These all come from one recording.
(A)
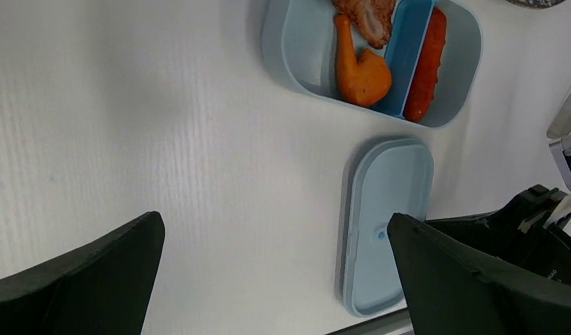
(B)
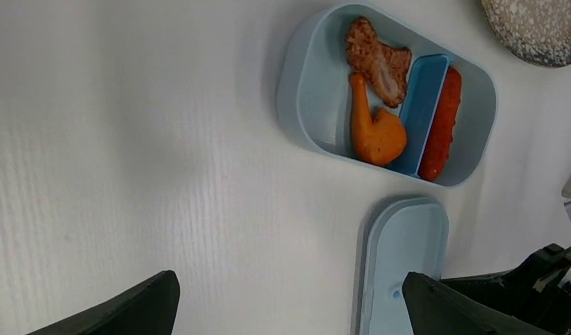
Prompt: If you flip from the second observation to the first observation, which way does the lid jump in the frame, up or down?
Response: up

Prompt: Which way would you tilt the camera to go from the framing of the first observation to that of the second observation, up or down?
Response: up

